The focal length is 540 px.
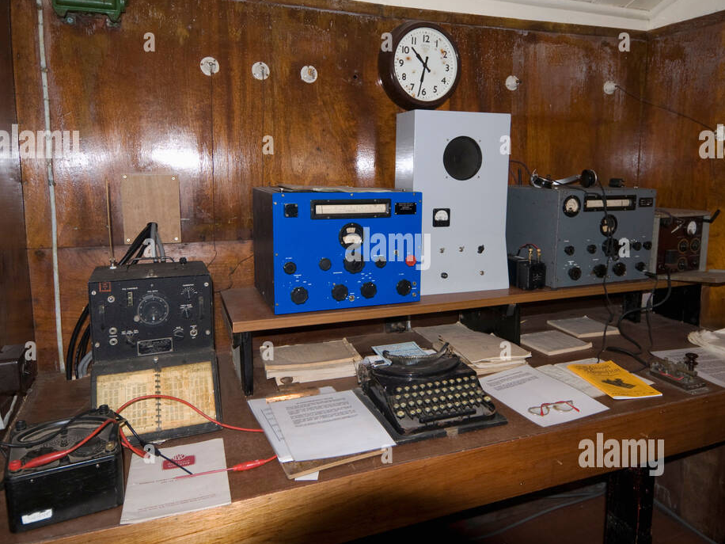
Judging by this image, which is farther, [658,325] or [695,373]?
[658,325]

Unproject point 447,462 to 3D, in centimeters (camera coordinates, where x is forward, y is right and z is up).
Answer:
(138, 22, -50)

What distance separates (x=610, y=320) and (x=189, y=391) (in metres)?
1.64

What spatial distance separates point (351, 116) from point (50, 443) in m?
1.49

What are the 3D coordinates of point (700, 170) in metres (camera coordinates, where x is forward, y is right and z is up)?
(2.37, 1.53, 0.46)

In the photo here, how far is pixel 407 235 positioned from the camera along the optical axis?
1729 mm

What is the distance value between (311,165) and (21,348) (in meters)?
1.13

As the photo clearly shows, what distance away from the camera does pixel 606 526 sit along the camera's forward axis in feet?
6.10

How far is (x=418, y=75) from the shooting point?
2084 mm

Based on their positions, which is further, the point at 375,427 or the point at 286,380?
the point at 286,380

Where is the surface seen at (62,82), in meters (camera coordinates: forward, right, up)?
(1.80, -0.96, 0.61)

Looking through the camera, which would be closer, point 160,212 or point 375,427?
point 375,427

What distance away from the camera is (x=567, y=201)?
1922 millimetres

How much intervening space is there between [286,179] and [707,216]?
173 cm

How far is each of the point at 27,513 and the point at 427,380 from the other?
999mm

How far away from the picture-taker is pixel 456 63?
83.3 inches

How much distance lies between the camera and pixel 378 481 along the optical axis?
1.32 m

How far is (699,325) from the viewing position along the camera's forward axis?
240 cm

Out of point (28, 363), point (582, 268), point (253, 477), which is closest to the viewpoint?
point (253, 477)

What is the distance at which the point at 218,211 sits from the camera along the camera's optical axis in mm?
2005

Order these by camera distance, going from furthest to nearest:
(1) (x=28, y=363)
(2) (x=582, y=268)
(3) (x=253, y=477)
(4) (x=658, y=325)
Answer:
(4) (x=658, y=325)
(2) (x=582, y=268)
(1) (x=28, y=363)
(3) (x=253, y=477)

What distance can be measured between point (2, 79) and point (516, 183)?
6.18 ft

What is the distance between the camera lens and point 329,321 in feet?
5.40
